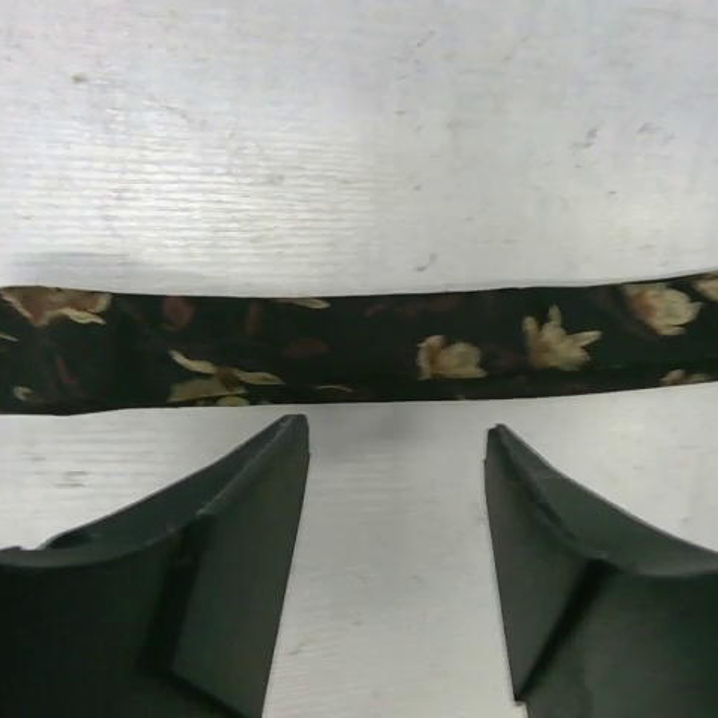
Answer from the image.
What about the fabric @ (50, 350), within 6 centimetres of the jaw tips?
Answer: no
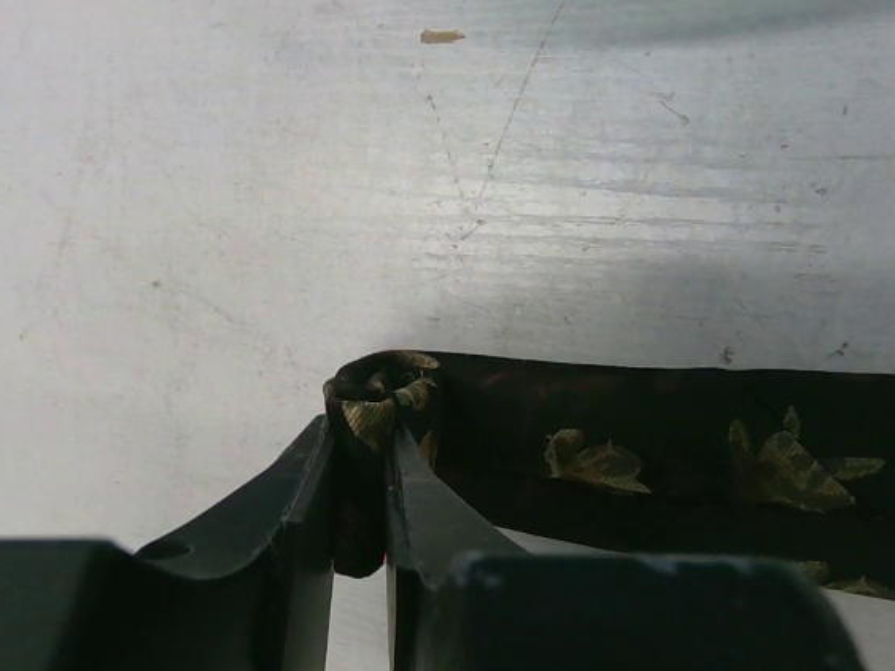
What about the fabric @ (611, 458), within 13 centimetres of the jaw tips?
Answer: yes
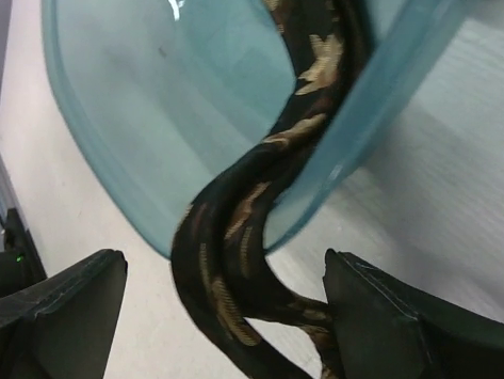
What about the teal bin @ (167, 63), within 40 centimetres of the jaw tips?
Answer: yes
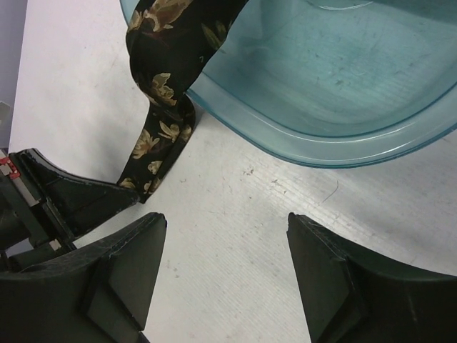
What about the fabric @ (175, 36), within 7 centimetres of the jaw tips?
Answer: no
